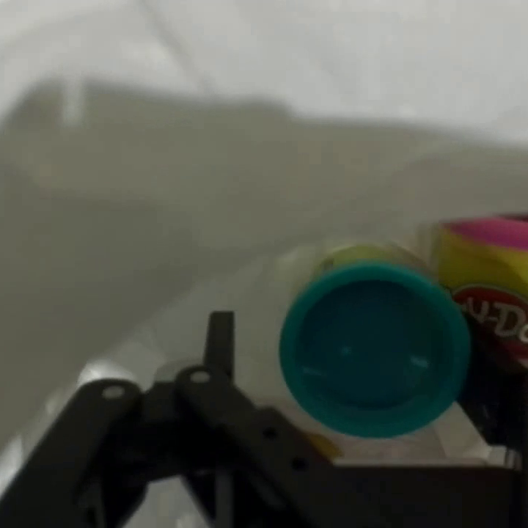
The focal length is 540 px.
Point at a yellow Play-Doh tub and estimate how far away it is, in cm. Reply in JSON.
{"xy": [509, 292], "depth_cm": 15.7}
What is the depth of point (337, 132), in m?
0.186
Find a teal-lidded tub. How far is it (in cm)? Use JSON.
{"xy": [375, 351], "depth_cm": 16.1}
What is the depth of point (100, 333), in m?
0.214
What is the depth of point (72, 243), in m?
0.205
